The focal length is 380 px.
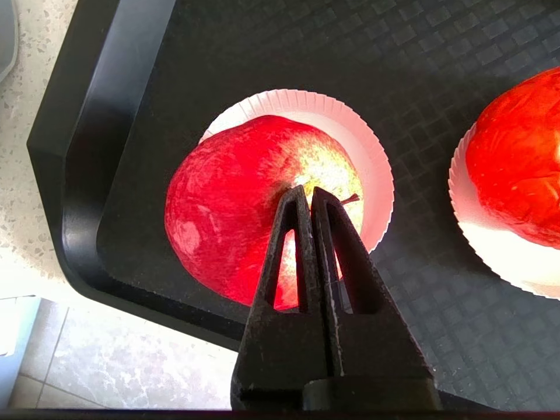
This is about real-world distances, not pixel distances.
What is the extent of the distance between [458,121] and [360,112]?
0.056 m

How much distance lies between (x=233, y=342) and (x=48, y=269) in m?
0.133

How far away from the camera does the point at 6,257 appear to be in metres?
0.241

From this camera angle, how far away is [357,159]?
21.3 centimetres

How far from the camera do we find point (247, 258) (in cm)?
13.8

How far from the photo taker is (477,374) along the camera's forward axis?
7.96 inches

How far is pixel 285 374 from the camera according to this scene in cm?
6.8

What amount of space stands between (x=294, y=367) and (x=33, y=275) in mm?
233

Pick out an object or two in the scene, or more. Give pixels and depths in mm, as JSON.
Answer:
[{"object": "black tray", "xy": [95, 146], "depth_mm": 219}, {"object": "bumpier orange-red fruit", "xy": [550, 170], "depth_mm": 153}, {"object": "red apple", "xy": [229, 205], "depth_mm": 135}, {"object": "white fluted paper cup", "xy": [363, 152], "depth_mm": 210}]

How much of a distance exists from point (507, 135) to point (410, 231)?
0.072m

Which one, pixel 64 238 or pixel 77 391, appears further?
pixel 77 391

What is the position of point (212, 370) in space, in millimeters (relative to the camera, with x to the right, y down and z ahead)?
(-196, 463, 1083)

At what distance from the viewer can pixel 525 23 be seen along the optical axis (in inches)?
8.63

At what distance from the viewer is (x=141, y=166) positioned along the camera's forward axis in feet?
0.770

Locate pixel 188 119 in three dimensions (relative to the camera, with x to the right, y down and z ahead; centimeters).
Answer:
(-5.7, -5.7, 23.5)

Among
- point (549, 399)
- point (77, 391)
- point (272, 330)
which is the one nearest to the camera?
point (272, 330)

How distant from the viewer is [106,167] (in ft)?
0.751

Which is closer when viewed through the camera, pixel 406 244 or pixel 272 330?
pixel 272 330
